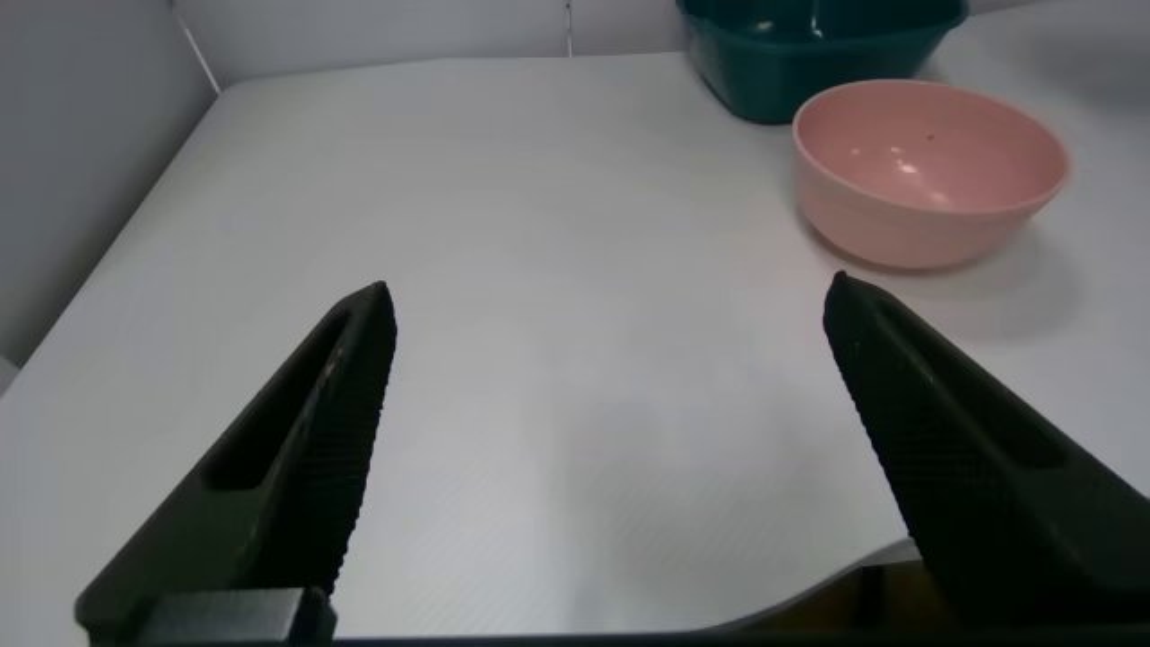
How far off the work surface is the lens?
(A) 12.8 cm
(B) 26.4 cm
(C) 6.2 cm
(B) 26.4 cm

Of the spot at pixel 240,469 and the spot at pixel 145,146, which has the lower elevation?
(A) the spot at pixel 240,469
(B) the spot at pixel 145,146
(B) the spot at pixel 145,146

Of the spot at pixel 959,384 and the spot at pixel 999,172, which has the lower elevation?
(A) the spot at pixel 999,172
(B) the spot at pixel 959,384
(A) the spot at pixel 999,172

